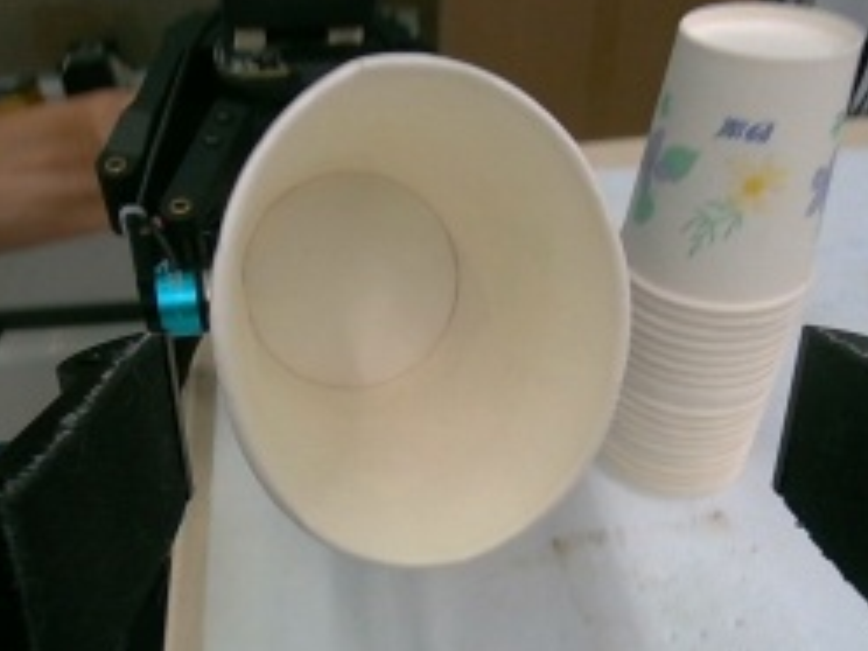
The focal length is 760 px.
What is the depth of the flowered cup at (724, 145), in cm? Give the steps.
Actual size ~ 5.6 cm
Edges: (652, 130), (829, 169)
Size in the image = sqrt((829 - 652)**2 + (169 - 130)**2) = 181 px
Distance = focal length * actual size / size in the image = 760 * 5.6 / 181 = 23.5 cm
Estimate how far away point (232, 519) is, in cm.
32.4
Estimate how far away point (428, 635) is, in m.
0.280
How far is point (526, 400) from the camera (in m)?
0.143
